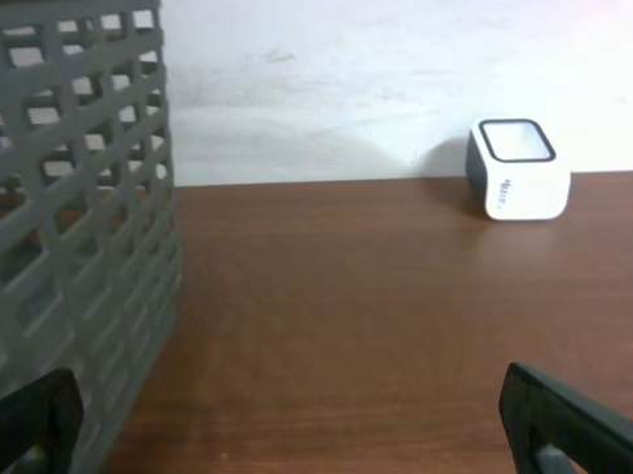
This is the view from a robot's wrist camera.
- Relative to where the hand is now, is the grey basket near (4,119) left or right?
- Left
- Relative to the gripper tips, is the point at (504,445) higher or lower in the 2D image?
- Lower
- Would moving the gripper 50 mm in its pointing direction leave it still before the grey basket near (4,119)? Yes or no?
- Yes
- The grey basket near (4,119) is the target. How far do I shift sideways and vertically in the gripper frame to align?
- Left by 96 mm, up by 46 mm
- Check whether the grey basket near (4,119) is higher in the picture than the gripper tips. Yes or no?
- Yes
